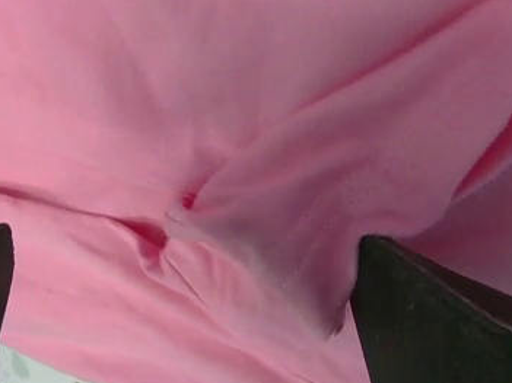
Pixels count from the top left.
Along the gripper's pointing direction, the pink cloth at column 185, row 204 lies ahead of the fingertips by 1.1 in.
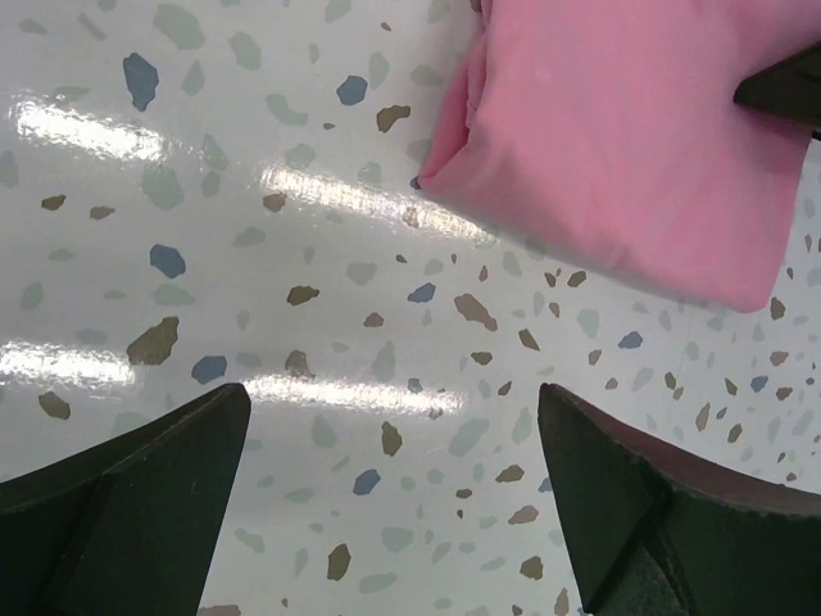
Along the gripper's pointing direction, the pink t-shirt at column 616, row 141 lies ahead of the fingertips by 6.1 in.
